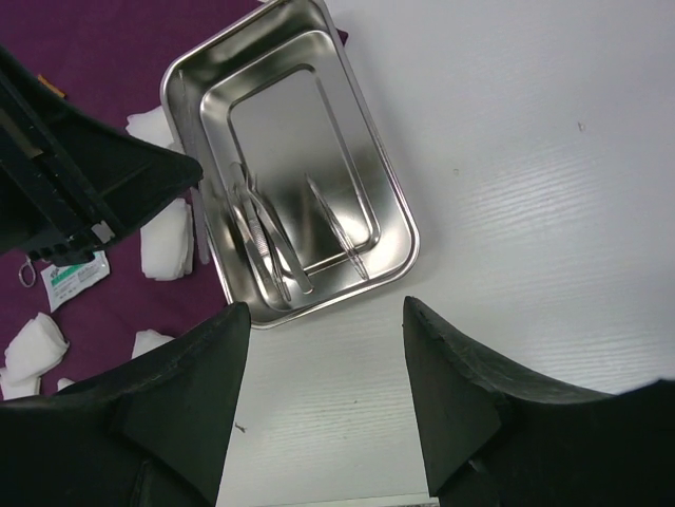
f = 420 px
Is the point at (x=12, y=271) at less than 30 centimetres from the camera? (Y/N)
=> N
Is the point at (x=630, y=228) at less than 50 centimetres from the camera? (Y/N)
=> Y
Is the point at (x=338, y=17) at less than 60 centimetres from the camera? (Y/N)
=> Y
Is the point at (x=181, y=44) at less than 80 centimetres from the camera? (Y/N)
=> Y
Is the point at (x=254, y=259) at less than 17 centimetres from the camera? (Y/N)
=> N
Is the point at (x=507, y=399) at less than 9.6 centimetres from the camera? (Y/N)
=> Y
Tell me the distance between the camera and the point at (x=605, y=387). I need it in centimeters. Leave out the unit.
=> 28.8
